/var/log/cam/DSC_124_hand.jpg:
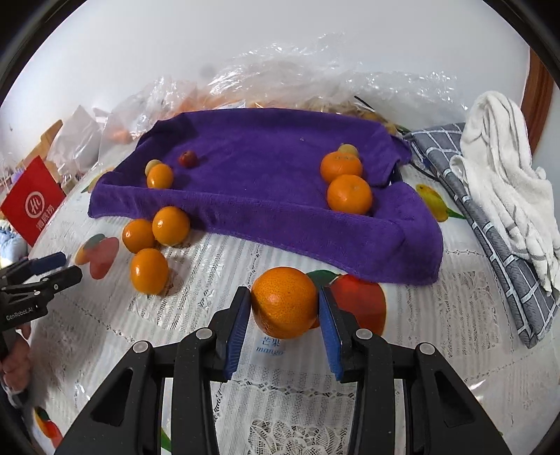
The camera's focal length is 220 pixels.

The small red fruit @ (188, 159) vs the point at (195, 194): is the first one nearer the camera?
no
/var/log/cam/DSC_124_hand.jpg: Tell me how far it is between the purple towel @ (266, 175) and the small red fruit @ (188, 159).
0.102 m
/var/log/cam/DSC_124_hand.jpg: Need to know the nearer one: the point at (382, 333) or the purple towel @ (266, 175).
the point at (382, 333)
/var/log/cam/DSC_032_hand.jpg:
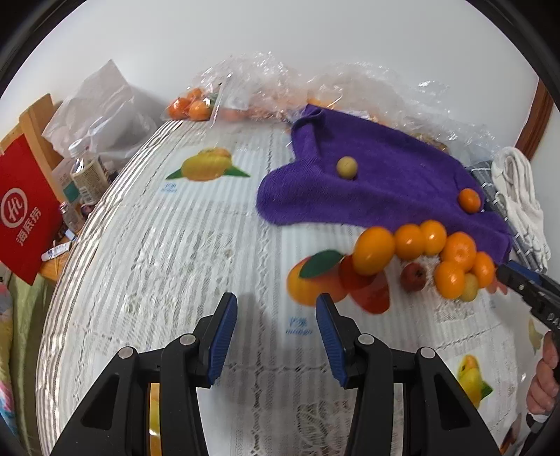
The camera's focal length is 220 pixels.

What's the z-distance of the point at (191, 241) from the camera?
0.156 m
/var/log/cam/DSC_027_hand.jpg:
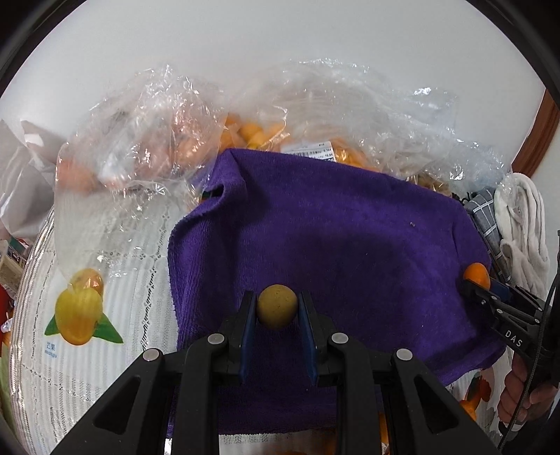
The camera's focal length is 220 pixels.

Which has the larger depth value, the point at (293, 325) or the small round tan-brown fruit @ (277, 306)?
the point at (293, 325)
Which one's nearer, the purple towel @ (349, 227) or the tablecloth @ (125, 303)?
the tablecloth
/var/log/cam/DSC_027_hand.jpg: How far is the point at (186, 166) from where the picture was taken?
0.167 m
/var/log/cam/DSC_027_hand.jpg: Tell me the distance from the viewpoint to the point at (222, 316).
0.118 m
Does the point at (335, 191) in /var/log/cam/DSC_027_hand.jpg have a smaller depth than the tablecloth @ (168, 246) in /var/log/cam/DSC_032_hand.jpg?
no
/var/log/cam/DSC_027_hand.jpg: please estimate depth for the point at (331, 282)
0.157 m
